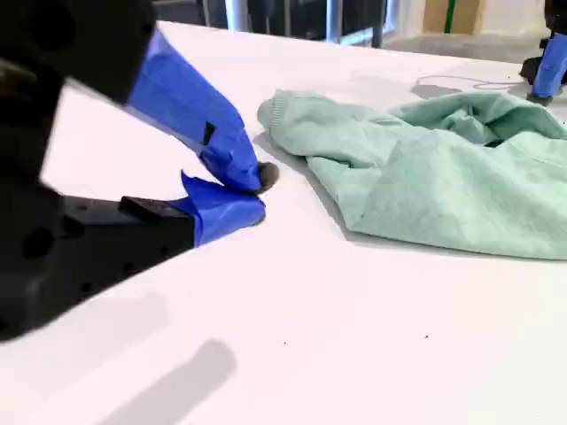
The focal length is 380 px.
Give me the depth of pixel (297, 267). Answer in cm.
The distance from the camera to pixel (297, 267) is 17.7 cm.
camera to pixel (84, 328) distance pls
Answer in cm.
The distance between the lens and pixel (84, 328) is 14.9 cm.
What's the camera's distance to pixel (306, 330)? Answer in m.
Pixel (306, 330) is at a depth of 0.147 m.
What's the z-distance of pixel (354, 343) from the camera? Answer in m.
Seen from the camera, pixel (354, 343) lies at a depth of 0.143 m.
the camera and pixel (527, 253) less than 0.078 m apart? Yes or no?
no
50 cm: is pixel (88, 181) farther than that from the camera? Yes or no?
no
